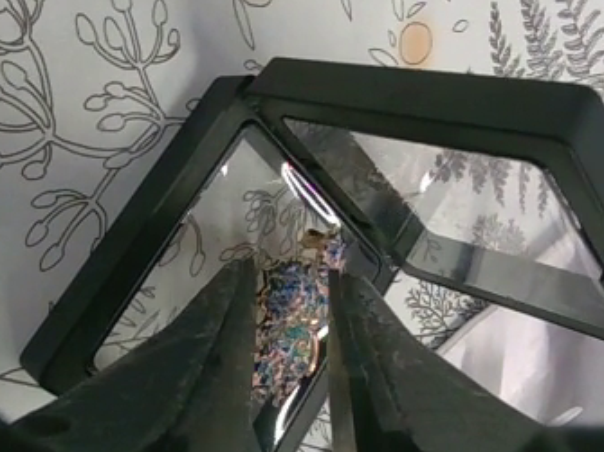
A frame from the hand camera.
Prompt: Seen from the camera, which is farther off, the case at (439, 184) or the brooch at (294, 312)?
Response: the brooch

Prompt: The surface at (22, 370) — depth (cm)?
Response: 14.0 cm

Prompt: How far is the surface at (240, 379) from where the picture was taken (cm)?
Response: 12.1 cm

Prompt: What's the depth to the surface at (67, 344) (cm)?
Response: 13.9 cm

Prompt: From the camera's point of view, which is nearer: the surface at (92, 229) or the surface at (264, 427)?
Response: the surface at (92, 229)

Prompt: Which of these two is further from the camera: the surface at (494, 373), the surface at (128, 227)?
Response: the surface at (494, 373)

Prompt: Please give distance of the case at (439, 184) from the brooch at (294, 312). Report lengths in cm.
Response: 5.0 cm

Prompt: The surface at (128, 227) and the surface at (240, 379): distance (cm)?
Response: 4.1 cm

